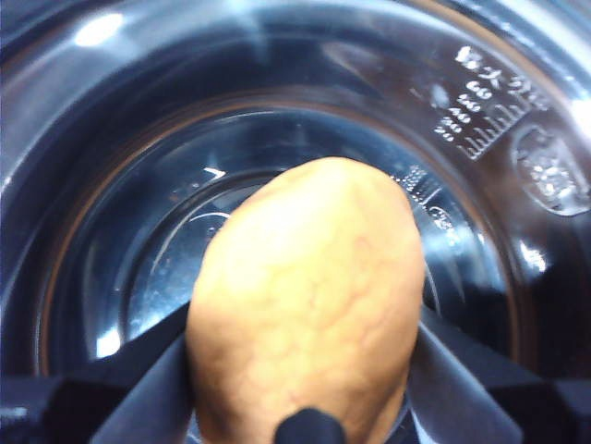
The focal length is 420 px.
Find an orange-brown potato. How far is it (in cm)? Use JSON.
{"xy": [309, 296], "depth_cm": 10.4}
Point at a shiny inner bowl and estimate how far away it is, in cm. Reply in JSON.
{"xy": [139, 232], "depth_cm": 17.9}
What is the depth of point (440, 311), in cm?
12.0
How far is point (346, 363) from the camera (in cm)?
10.4
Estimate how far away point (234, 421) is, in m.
0.107
